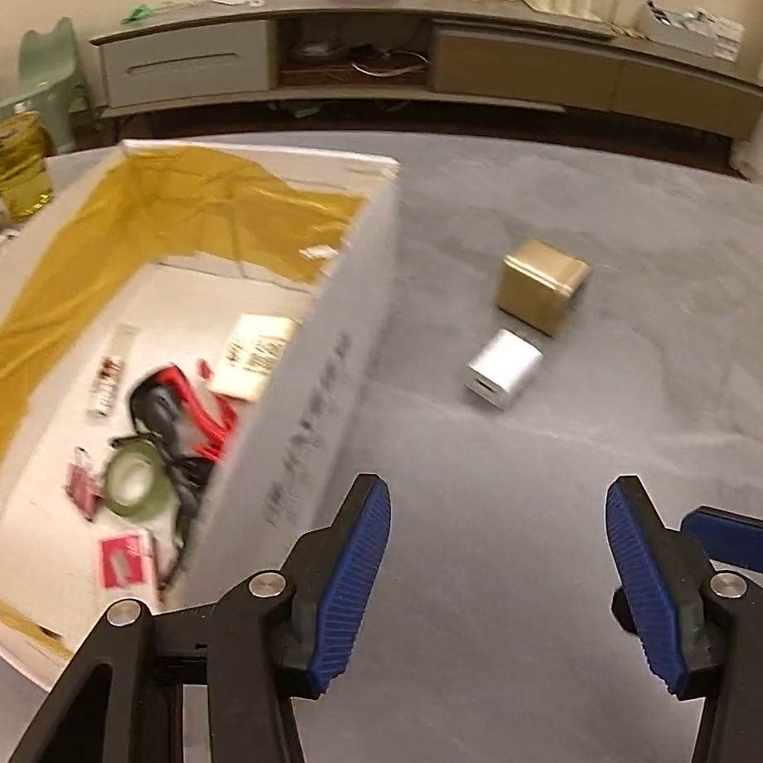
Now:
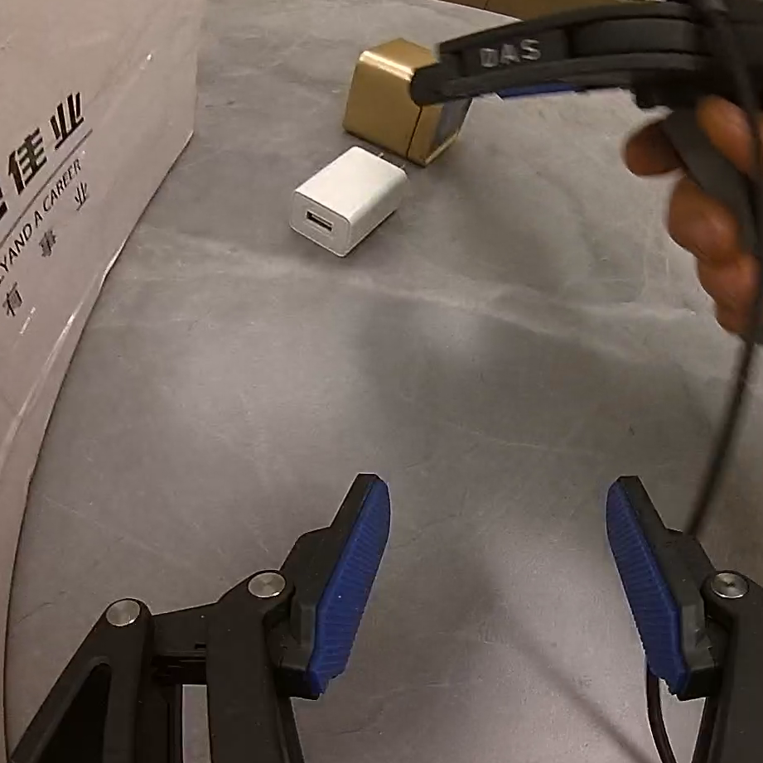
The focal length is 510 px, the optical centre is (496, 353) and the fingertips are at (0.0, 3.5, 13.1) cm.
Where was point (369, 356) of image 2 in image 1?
[511, 475]
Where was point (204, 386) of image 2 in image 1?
[406, 496]
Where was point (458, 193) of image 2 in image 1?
[577, 355]
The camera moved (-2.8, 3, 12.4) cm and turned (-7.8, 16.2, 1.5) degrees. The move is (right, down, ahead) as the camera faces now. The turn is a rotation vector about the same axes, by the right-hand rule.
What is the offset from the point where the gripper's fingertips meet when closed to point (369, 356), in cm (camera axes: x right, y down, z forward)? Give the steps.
Same point in image 1: (511, 475)
Lens distortion: too large to triangulate
Depth by eye: about 17.2 cm
Right of the camera = (x - centre x) * depth / focal length = (369 - 496) * 17.2 / 510 = -4.3 cm
Down from the camera = (y - centre y) * depth / focal length = (356 - 353) * 17.2 / 510 = 0.1 cm
Offset = (right, down, depth) - fingertips = (-4.3, 0.1, 17.2) - (0.0, 3.5, 13.1) = (-4.3, -3.4, 4.1) cm
Between the fingers? no
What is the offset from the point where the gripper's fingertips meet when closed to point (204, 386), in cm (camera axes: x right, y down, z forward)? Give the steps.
Same point in image 1: (406, 496)
Lens distortion: too large to triangulate
Depth by eye: about 14.2 cm
Right of the camera: about -9.2 cm
Down from the camera: about 1.0 cm
Offset = (right, down, depth) - fingertips = (-9.2, 1.0, 14.2) - (0.0, 3.5, 13.1) = (-9.2, -2.5, 1.1) cm
Between the fingers? no
